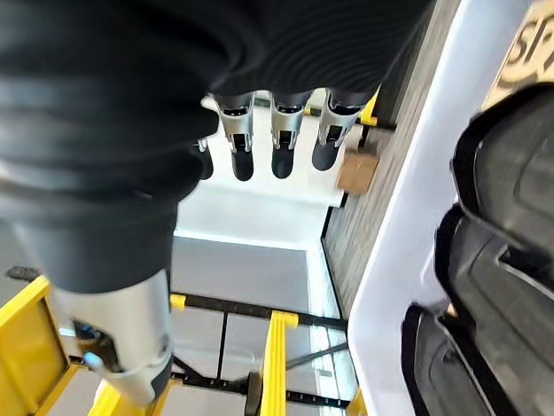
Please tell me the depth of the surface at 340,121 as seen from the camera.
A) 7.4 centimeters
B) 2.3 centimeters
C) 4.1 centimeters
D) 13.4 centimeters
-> D)
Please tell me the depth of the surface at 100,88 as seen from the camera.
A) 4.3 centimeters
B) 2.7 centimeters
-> A)
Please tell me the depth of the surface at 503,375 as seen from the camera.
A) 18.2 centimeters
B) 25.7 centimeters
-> B)
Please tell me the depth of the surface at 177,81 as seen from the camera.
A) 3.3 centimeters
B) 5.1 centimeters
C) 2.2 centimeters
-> B)
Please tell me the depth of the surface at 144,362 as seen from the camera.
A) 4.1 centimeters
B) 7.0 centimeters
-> B)
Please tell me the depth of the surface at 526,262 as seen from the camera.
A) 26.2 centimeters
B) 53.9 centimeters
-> A)
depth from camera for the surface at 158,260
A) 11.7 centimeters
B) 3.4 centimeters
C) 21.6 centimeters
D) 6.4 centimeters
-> D)
